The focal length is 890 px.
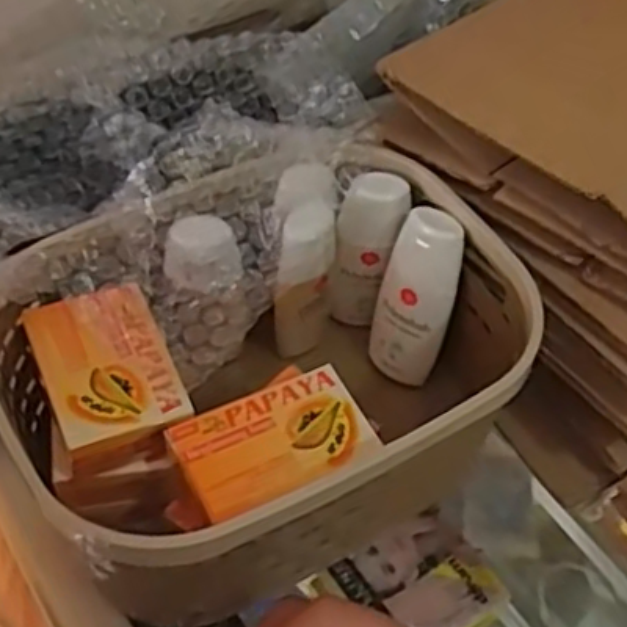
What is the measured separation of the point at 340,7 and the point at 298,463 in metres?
0.24

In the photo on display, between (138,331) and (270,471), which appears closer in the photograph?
(270,471)

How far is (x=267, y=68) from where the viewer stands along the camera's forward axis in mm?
432

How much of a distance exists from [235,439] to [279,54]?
0.19m

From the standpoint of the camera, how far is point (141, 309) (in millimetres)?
380

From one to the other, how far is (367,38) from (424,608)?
12.89 inches

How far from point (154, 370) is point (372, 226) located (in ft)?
0.41

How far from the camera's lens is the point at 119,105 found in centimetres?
41.3

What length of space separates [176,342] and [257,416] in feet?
0.17

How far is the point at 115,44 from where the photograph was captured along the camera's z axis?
16.36 inches

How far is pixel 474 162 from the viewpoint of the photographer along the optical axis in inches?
16.14

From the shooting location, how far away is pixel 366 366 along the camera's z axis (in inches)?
18.54

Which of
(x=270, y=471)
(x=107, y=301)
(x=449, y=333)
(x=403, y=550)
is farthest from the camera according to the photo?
(x=403, y=550)

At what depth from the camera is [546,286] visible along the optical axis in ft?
1.32

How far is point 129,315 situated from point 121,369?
26 millimetres

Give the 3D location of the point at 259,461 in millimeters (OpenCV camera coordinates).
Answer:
(-21, 57, 341)

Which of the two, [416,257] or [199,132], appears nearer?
[199,132]

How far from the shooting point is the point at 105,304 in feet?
1.24

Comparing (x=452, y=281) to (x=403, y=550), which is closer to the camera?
(x=452, y=281)

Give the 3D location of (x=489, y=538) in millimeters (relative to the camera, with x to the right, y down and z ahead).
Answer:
(128, 163, 640)

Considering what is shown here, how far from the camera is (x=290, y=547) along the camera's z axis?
1.140ft

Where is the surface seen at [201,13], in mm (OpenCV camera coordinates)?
(-54, -144, 432)

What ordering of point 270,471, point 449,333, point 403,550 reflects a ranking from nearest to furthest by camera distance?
point 270,471
point 449,333
point 403,550
